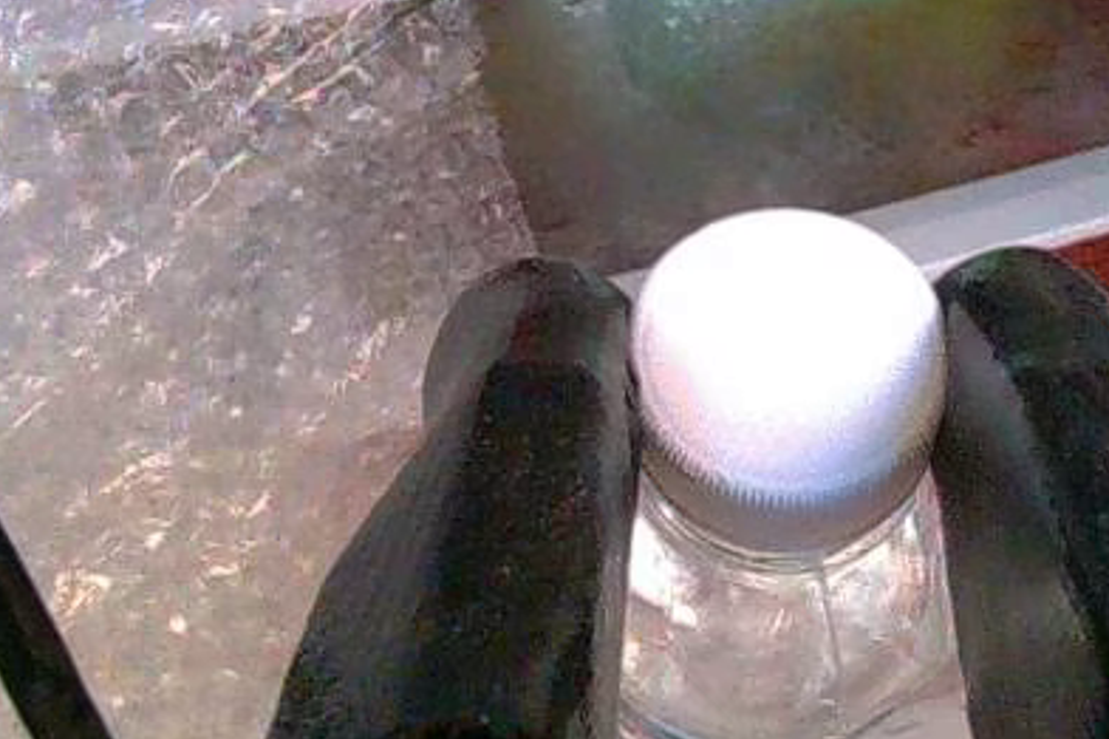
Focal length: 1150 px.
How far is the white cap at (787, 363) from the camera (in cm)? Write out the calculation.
Actual size ≈ 2.7 cm
Endpoints: (787, 210), (787, 550)
Size in pixels = 550 - 210 = 340 px
Distance from the camera = focal length · actual size / size in pixels = 1150 · 2.7 / 340 = 9.1 cm
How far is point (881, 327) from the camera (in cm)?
9.0
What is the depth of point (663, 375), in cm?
8.9
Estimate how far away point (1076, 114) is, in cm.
47.0
